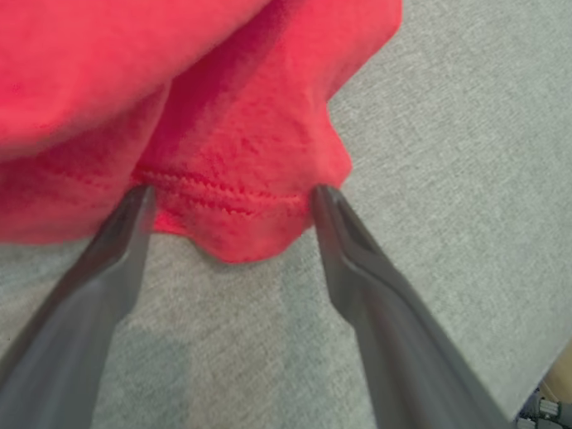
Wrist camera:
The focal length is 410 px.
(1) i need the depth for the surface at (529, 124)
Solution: 0.182 meters
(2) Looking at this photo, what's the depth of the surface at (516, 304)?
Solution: 0.159 meters
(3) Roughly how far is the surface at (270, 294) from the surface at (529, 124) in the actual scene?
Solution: 0.141 meters
